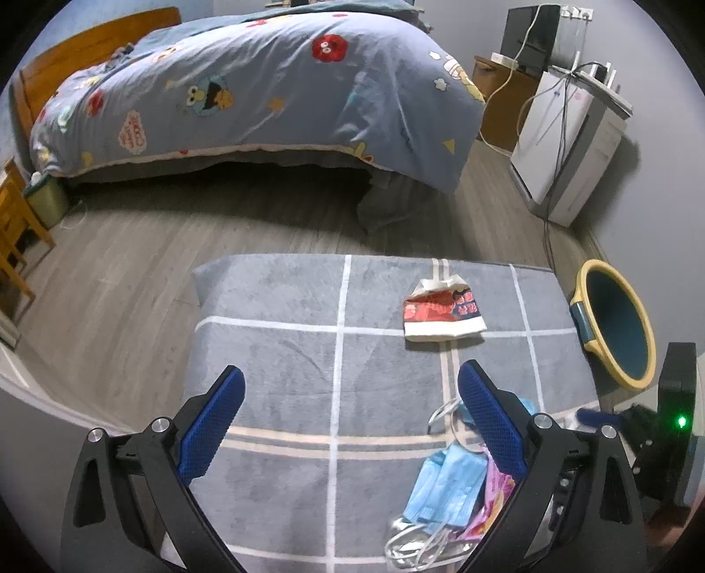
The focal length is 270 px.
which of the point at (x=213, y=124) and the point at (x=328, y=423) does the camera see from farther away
the point at (x=213, y=124)

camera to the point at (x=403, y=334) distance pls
29.6 cm

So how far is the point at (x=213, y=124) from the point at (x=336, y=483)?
76.5 cm

